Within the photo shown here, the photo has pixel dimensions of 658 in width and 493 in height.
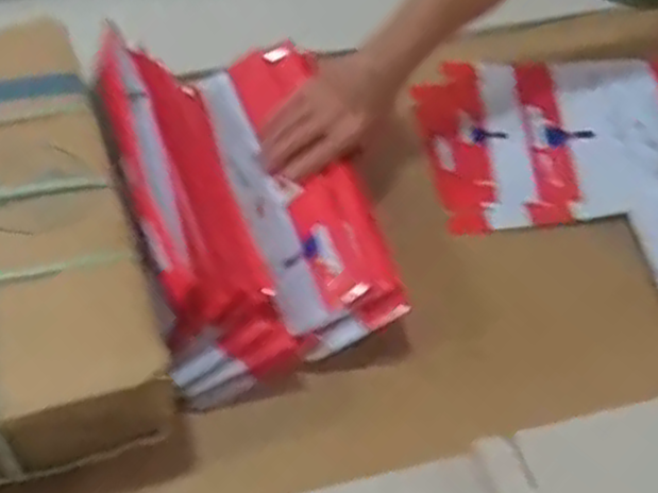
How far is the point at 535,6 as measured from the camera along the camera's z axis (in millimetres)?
1222

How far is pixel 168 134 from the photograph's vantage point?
0.779 meters

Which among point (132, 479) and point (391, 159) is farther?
point (391, 159)

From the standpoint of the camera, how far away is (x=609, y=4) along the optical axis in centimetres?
118.1

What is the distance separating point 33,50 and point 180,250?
28.3 centimetres

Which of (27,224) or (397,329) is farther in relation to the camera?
(397,329)

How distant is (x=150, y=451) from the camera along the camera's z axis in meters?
0.638

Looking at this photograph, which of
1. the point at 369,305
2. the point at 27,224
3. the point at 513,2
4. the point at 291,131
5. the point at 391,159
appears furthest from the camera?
the point at 513,2

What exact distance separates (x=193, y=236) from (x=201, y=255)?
2.1cm

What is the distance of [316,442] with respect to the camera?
2.568 feet

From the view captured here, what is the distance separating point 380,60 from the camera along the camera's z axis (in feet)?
2.756

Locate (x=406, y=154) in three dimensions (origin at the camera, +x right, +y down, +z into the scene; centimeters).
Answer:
(8.5, -10.0, 92.4)

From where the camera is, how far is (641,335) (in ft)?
2.843

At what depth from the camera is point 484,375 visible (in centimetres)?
83.5

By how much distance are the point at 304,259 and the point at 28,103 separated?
0.963 feet

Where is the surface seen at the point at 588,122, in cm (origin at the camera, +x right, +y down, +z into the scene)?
(29.5, -14.1, 96.9)

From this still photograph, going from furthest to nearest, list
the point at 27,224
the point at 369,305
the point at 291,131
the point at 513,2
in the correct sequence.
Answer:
the point at 513,2 > the point at 291,131 > the point at 369,305 > the point at 27,224

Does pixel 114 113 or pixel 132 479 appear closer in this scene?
pixel 132 479

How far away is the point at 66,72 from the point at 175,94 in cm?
10.7

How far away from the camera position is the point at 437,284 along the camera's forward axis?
887 mm

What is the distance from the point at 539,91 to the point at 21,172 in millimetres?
618

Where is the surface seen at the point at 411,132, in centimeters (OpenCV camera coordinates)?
(9.4, -12.9, 95.5)

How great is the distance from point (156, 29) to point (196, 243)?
0.517m
